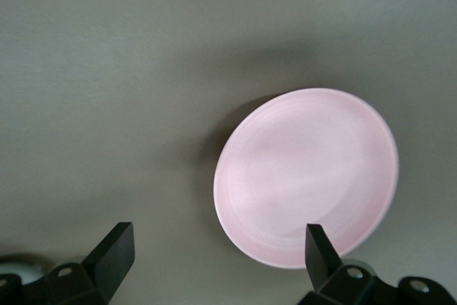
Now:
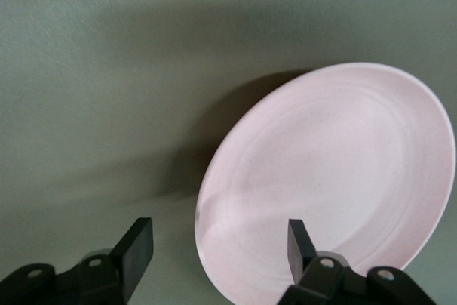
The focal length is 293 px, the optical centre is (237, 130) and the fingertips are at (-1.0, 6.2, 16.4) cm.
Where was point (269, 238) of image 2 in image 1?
[266, 209]
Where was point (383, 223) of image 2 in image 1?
[352, 201]
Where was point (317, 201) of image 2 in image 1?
[299, 183]
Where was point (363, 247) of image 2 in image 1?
[338, 220]
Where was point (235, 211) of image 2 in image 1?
[241, 187]
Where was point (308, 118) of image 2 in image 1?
[288, 124]
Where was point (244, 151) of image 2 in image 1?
[245, 146]
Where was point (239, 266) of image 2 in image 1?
[246, 228]
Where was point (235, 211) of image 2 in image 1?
[241, 188]
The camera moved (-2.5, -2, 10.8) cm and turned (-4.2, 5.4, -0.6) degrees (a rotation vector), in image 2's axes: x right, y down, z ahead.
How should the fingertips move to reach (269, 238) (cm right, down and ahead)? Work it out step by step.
In image 1: (266, 209)
Lens distortion: small
Corrected for the turn = (266, 209) rotated by (4.2, -5.4, 0.6) degrees = (237, 186)
Disparity in y = 186 - 238 = -52 px
Pixels from centre = 186 - 130 = 56 px
Depth = (focal length * move down - pixels from centre * move ahead) / disparity = (293 * (-2) - 56 * 10.8) / (-52) = (-586 - 604.8) / (-52) = -1190.8 / (-52) = 22.9 cm
Right of the camera = (x - centre x) * depth / focal length = (269 - 237) * 22.9 / 293 = 2.5 cm
Down from the camera = (y - centre y) * depth / focal length = (238 - 130) * 22.9 / 293 = 8.4 cm
Offset = (right, down, depth) - fingertips = (2.5, 8.4, 22.9) - (-1.0, 6.2, 16.4) = (3.5, 2.2, 6.5) cm
Is that point where the fingertips would close? no
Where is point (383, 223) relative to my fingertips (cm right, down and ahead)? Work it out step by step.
In image 1: (352, 201)
Lens distortion: small
Corrected for the turn = (352, 201) rotated by (4.2, -5.4, 0.6) degrees = (319, 178)
Disparity in x = 319 - 383 = -64 px
Pixels from centre = 319 - 237 = 82 px
Depth = (focal length * move right - pixels from centre * move ahead) / disparity = (293 * (-2.5) - 82 * 10.8) / (-64) = (-732.5 - 885.6) / (-64) = -1618.1 / (-64) = 25.3 cm
Right of the camera = (x - centre x) * depth / focal length = (383 - 237) * 25.3 / 293 = 12.6 cm
Down from the camera = (y - centre y) * depth / focal length = (223 - 130) * 25.3 / 293 = 8.0 cm
Offset = (right, down, depth) - fingertips = (12.6, 8.0, 25.3) - (-1.0, 6.2, 16.4) = (13.6, 1.8, 8.9) cm
Is that point where the fingertips would close? no
